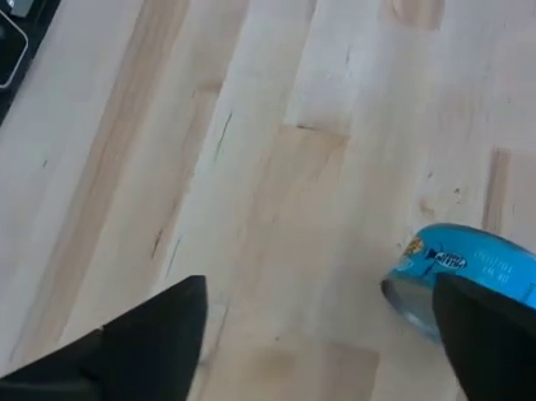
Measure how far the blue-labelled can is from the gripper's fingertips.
7.8 centimeters
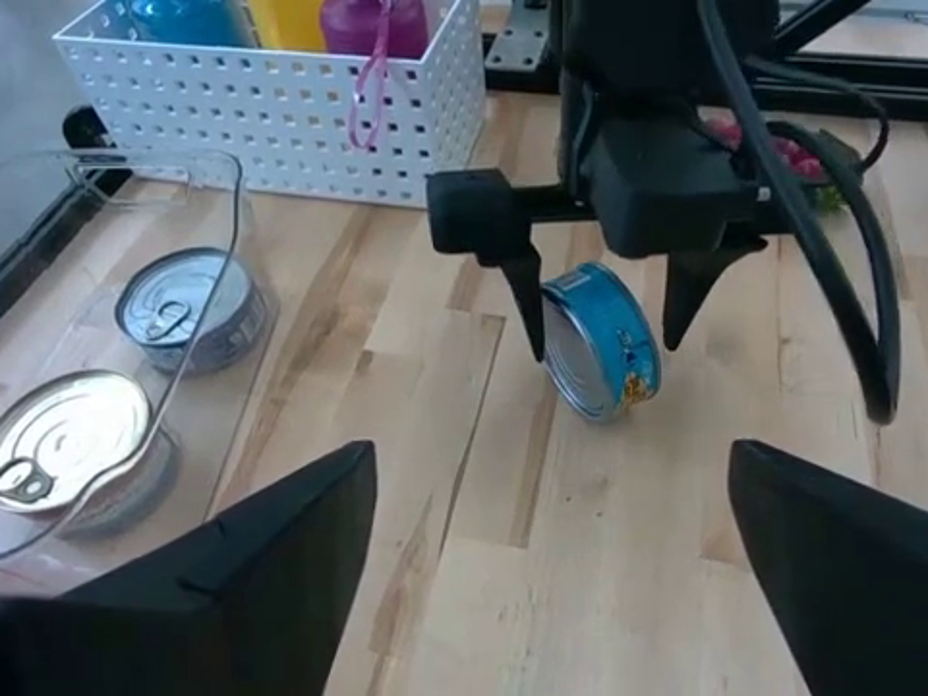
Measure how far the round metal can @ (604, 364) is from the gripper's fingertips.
21.1 centimeters
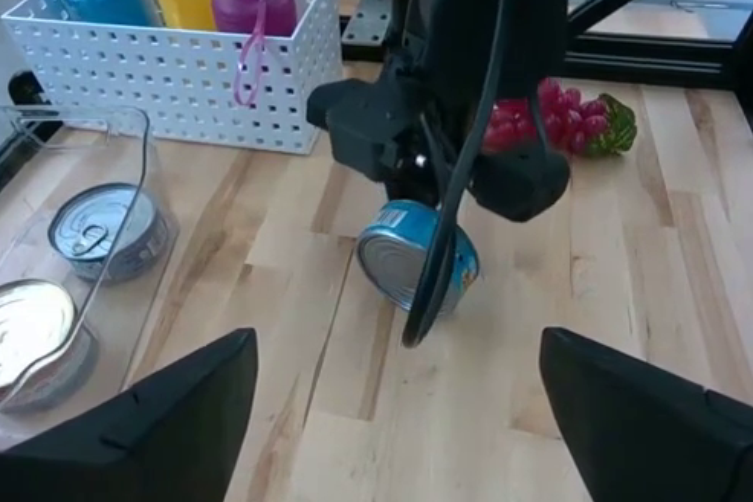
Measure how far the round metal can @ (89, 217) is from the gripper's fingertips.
37.9 centimeters
